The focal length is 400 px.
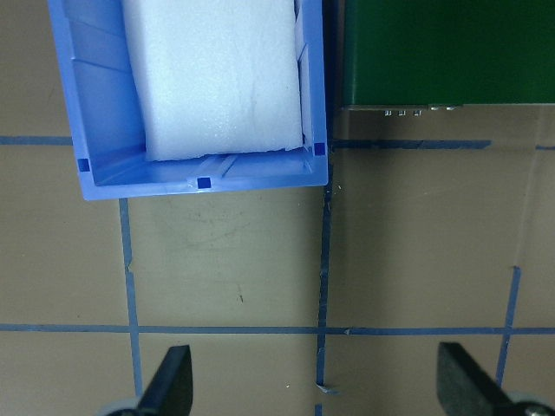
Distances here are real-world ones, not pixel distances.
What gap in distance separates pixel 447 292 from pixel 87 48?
18.55 inches

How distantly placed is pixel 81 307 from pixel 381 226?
38.6 centimetres

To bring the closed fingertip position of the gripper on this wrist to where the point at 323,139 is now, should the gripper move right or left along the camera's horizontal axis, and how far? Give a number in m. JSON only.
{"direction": "right", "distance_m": 0.022}

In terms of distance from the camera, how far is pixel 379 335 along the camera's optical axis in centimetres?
52.0

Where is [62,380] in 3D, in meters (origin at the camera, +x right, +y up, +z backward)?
(-0.289, -0.227, -0.534)

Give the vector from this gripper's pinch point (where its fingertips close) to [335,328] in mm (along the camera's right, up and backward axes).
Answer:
(59, -95, -357)

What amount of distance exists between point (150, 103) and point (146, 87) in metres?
0.016

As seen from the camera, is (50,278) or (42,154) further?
(50,278)

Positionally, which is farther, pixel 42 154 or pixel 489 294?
pixel 489 294

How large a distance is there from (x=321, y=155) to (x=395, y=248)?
0.722 ft

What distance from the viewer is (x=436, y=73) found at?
1.217ft

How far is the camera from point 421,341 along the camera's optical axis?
523mm

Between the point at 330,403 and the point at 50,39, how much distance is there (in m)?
0.558

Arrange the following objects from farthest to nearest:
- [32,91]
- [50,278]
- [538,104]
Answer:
[50,278] → [32,91] → [538,104]

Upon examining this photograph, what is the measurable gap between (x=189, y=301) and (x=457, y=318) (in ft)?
1.122

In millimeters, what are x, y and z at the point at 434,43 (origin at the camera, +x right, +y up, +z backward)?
(141, 151, -365)

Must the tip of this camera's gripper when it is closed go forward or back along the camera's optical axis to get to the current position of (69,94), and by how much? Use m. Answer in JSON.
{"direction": "forward", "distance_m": 0.150}

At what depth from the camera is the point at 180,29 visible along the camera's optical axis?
1.303ft

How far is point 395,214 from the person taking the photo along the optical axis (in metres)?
0.480

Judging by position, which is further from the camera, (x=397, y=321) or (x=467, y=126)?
(x=397, y=321)

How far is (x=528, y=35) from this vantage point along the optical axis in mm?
365

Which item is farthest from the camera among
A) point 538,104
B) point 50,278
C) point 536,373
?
point 536,373

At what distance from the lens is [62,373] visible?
1.744 ft

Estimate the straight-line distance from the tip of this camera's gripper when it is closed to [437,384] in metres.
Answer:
0.047

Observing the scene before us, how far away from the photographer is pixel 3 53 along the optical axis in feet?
1.419

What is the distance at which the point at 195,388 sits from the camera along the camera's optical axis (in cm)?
53.8

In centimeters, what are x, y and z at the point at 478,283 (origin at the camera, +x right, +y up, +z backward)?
(24.8, -9.3, -50.3)
